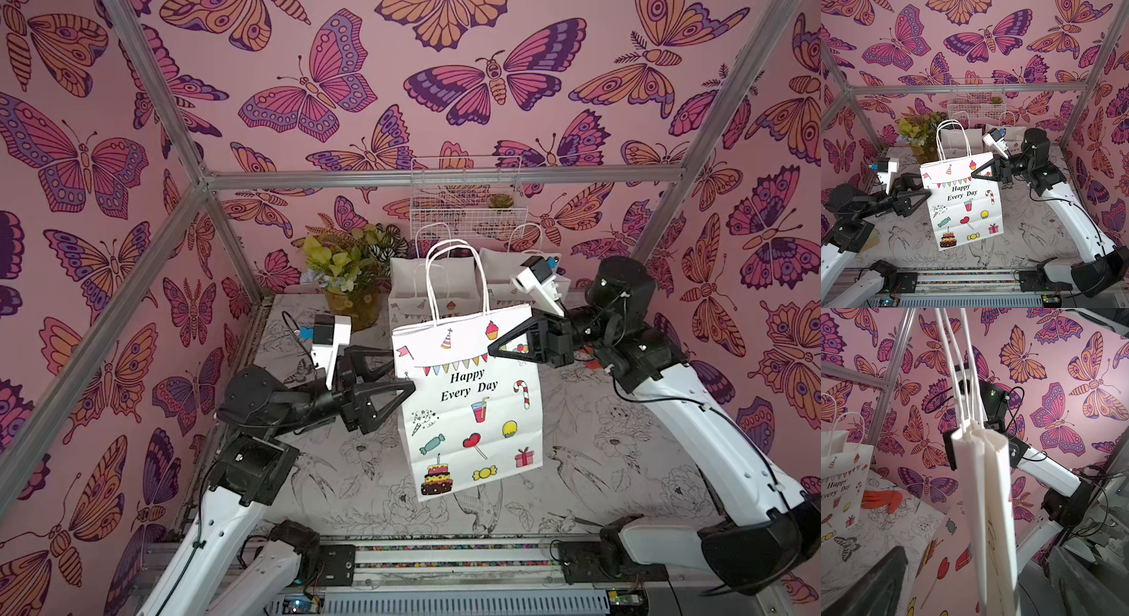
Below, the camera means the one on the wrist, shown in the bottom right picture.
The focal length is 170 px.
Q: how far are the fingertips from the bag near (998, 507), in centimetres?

4.7 centimetres

